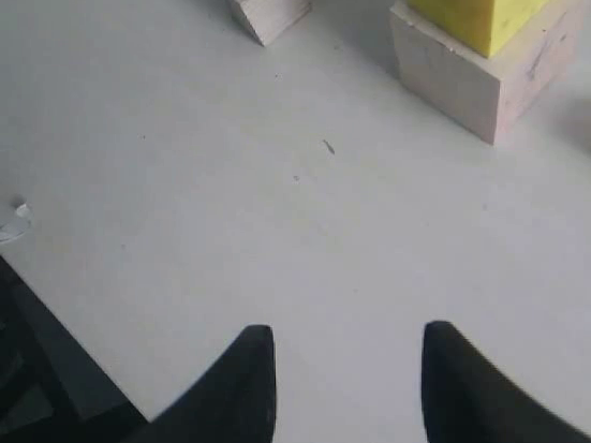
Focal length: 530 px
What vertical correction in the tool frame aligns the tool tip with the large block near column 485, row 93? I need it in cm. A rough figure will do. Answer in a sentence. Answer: For the arm to point straight at the large block near column 485, row 93, its up/down shift in the gripper's own frame is 3 centimetres up.
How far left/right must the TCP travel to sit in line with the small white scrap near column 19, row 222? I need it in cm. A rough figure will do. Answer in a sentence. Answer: Compared with the fingertips, the small white scrap near column 19, row 222 sits off to the side by 25 centimetres left.
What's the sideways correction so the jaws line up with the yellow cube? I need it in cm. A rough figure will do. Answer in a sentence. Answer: Measured sideways from the fingers, the position of the yellow cube is 7 centimetres right.
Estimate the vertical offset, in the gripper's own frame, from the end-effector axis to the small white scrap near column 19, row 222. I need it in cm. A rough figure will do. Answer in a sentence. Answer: In the gripper's own frame, the vertical correction needed to align with the small white scrap near column 19, row 222 is 8 centimetres down.
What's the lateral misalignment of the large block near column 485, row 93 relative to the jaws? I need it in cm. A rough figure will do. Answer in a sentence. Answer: Lining my fingers up with the large block near column 485, row 93 takes a sideways move of 8 centimetres right.
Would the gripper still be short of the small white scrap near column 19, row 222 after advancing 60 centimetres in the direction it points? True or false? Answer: False
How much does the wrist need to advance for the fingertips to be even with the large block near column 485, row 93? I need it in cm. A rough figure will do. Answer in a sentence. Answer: Along where the gripper points, the separation between its tips and the large block near column 485, row 93 is 20 centimetres.
